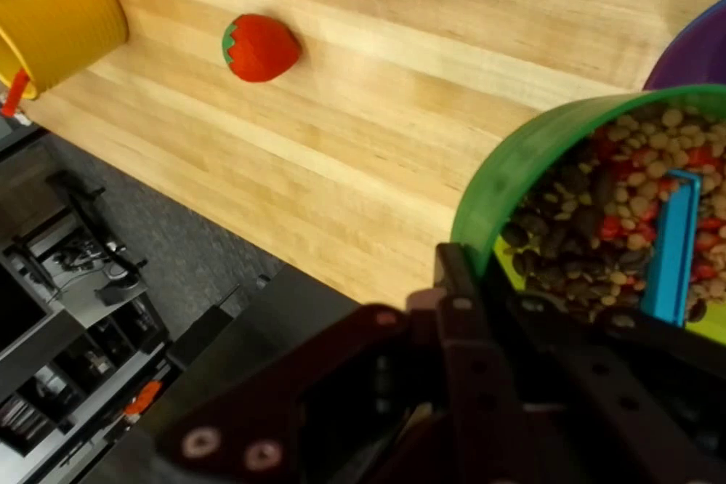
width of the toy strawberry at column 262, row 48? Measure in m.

Somewhere near 0.049 metres.

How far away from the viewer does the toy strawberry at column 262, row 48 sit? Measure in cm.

35.0 centimetres, roughly.

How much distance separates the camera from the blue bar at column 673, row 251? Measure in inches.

6.7 inches, roughly.

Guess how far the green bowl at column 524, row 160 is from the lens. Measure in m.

It's 0.152 metres away.

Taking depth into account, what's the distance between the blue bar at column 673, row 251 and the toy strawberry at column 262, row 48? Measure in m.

About 0.276 metres.

